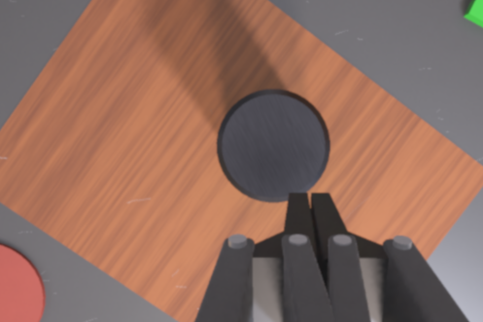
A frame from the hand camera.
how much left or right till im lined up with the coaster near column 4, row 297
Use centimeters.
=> left by 26.2 centimetres
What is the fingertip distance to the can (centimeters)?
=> 11.6 centimetres
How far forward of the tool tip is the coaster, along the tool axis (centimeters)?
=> 17.5 centimetres
